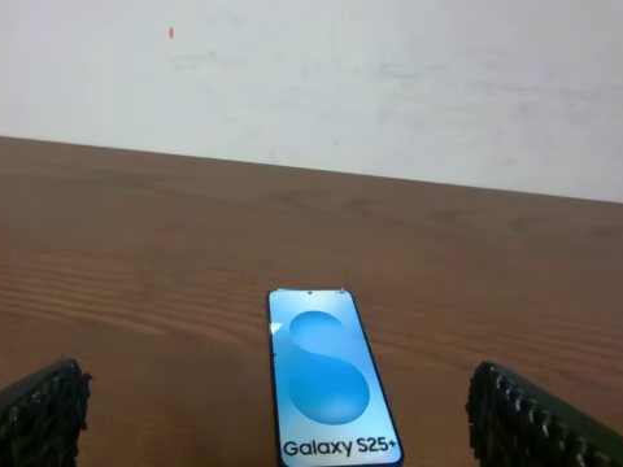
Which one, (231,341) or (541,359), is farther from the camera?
(541,359)

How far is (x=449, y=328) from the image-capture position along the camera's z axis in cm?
36.6

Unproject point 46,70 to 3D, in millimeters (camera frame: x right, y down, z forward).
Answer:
(-373, -229, 562)

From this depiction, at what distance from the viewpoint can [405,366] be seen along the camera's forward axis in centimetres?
32.5

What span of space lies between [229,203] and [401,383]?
298mm

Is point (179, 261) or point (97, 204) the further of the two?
point (97, 204)

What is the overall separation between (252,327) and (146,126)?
1.314 feet

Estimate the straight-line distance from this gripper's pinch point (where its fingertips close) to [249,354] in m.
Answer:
0.231

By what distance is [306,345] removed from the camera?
0.318 metres

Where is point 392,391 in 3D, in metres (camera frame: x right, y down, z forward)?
(0.057, 0.112, 0.304)

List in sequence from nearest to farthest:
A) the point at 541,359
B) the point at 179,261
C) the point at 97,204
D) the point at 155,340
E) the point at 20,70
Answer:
the point at 155,340 → the point at 541,359 → the point at 179,261 → the point at 97,204 → the point at 20,70

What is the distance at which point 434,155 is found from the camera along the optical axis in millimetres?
613

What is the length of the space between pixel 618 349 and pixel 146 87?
0.608m

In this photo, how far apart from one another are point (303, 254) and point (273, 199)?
4.89 inches

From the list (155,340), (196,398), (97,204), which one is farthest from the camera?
(97,204)

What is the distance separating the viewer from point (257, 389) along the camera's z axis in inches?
11.42

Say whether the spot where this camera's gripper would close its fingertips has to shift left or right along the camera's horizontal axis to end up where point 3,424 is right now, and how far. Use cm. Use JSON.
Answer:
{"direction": "left", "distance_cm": 4.2}

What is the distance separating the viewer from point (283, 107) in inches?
22.90

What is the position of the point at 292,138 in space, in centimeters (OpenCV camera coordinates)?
(-2.8, -13.7, 60.4)

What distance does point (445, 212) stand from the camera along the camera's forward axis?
551 mm

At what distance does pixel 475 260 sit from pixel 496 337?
0.383 feet

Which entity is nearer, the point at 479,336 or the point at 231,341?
the point at 231,341

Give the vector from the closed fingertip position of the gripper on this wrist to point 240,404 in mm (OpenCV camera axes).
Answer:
(-40, 80, 184)

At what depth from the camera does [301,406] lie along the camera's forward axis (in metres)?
0.273

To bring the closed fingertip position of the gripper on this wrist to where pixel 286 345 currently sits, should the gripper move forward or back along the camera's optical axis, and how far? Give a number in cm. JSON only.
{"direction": "forward", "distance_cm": 22.1}

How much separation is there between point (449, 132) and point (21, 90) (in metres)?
0.614

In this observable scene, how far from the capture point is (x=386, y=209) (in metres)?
0.541
